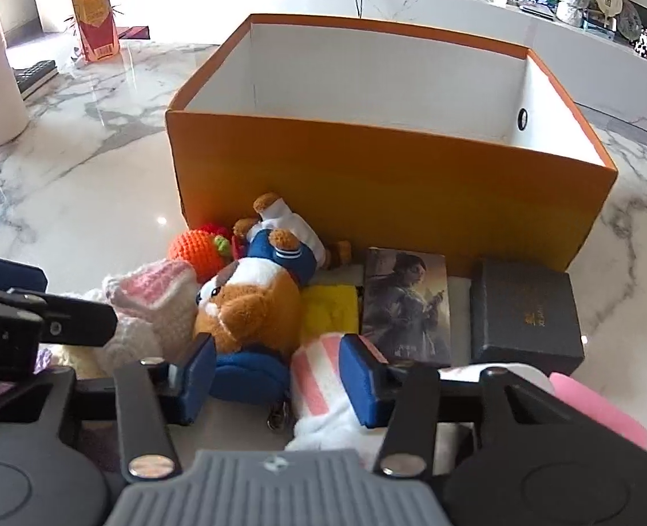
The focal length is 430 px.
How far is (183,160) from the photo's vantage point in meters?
0.266

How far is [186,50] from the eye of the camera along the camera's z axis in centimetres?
57.3

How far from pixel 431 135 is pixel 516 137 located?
8.97 inches

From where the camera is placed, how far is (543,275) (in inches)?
10.76

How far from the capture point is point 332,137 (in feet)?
0.786

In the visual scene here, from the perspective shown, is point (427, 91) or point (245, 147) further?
point (427, 91)

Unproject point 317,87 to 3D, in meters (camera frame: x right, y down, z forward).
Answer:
(-0.004, -0.183, 0.422)

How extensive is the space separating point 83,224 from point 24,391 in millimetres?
301

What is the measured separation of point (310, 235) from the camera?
0.256 m

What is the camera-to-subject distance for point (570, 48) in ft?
4.187

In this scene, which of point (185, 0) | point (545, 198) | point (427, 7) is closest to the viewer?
point (545, 198)

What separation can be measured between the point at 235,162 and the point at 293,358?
0.432 feet

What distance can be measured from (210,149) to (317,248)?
9.2cm

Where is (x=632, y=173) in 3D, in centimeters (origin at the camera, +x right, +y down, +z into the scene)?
(39.9, -10.5, 43.0)

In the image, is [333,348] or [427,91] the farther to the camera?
[427,91]

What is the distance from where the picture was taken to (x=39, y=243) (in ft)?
1.010

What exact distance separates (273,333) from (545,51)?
5.448 feet

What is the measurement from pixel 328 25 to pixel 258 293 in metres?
0.309

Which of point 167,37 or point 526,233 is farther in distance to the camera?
point 167,37

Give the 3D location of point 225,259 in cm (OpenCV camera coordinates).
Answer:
(-6.1, -0.2, 26.1)

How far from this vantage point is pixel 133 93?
1.566 ft

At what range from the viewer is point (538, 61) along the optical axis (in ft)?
1.079

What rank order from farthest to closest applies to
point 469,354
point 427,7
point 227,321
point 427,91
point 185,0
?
point 185,0, point 427,7, point 427,91, point 469,354, point 227,321
